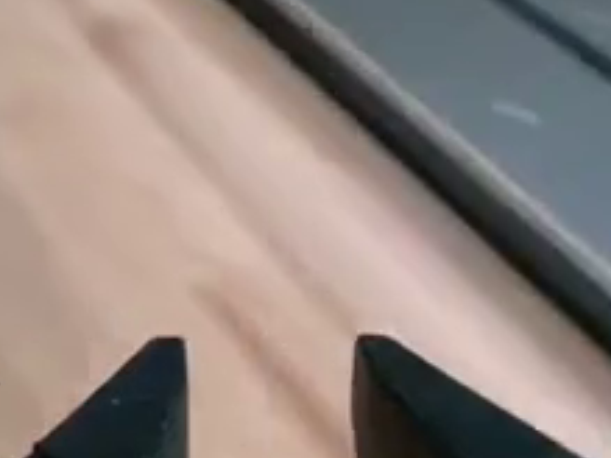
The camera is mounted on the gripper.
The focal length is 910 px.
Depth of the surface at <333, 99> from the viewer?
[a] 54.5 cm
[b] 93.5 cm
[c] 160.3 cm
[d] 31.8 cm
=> a
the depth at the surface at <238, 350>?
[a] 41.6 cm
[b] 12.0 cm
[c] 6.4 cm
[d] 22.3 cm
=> a
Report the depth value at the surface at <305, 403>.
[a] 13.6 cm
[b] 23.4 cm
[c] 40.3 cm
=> c
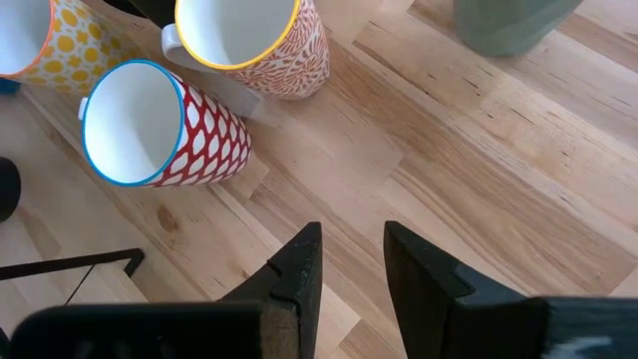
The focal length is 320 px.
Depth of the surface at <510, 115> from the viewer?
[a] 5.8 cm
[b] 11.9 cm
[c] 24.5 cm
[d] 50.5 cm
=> c
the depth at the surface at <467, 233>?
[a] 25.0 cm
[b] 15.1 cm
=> a
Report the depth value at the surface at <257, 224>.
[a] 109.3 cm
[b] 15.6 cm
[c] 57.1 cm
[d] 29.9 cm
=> d
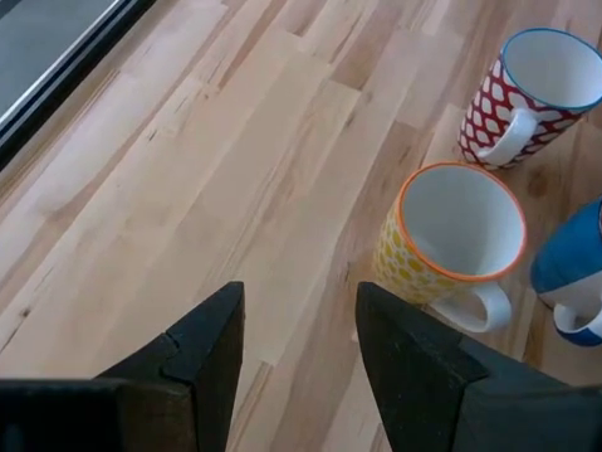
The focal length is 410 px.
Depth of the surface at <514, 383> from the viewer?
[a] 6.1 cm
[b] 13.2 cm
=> a
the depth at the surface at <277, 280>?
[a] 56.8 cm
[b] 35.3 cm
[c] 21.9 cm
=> b
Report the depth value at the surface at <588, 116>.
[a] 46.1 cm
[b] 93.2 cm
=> a
